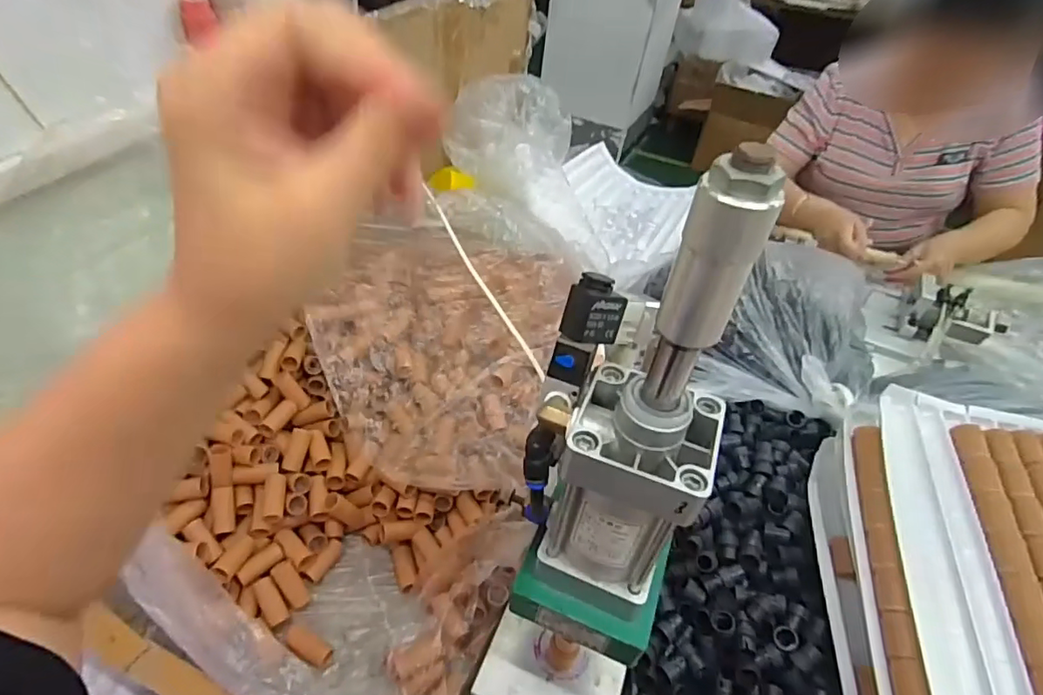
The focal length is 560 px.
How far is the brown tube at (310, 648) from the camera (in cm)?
53.7
